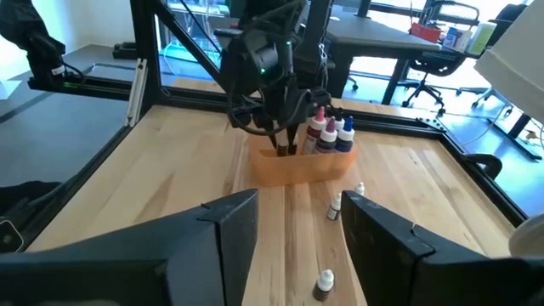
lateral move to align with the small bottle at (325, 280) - Right: 4.3 centimeters
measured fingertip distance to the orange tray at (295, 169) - 35.7 centimeters
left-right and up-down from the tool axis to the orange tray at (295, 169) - Right: 1.8 centimeters, then down: 13.4 centimeters
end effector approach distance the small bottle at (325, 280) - 14.2 centimeters
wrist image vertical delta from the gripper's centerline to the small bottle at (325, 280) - Down: 18.7 centimeters
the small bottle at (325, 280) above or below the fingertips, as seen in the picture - Below
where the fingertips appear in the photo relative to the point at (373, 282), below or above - Above
